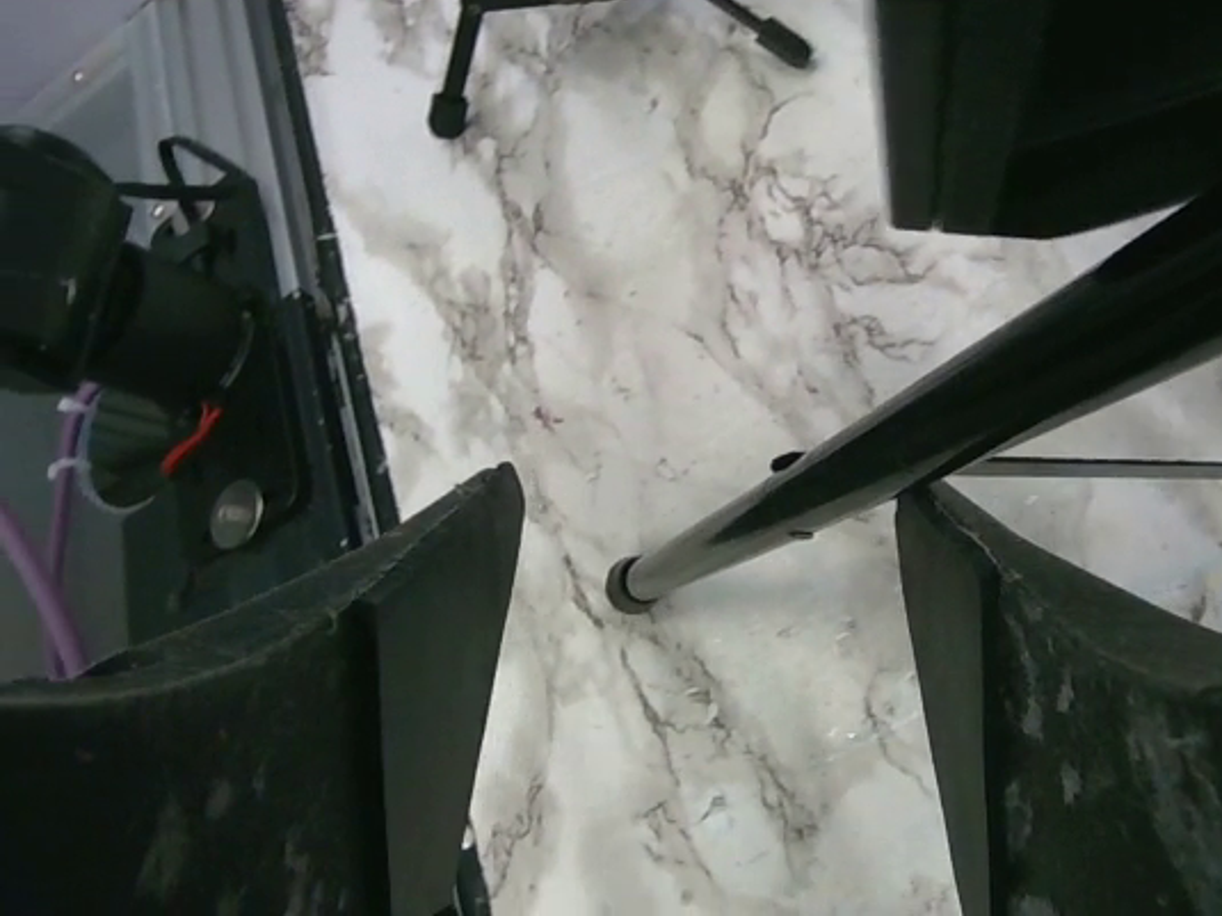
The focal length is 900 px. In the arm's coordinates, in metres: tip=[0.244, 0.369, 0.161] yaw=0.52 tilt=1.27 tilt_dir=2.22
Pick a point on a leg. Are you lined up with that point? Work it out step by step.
Leg: at (448, 106)
Going straight down, the gripper lands at: (749, 516)
Error right in the image ~ -0.182 m
Error up in the image ~ 0.223 m
Image right, in the arm's axes = (cos(yaw), sin(yaw)) = (cos(0.52), sin(0.52)) = (0.868, 0.497)
Image up, in the arm's axes = (-sin(yaw), cos(yaw)) = (-0.497, 0.868)
Move = error right * image right + error up * image up = -0.182 * (0.868, 0.497) + 0.223 * (-0.497, 0.868) = (-0.269, 0.103) m
Target = tip + move = (0.244, 0.369) + (-0.269, 0.103) = (-0.025, 0.472) m
Length of the move = sqrt((-0.269)**2 + 0.103**2) = 0.288 m
Lined up (within 0.02 m)? 0.288 >= 0.02, so no
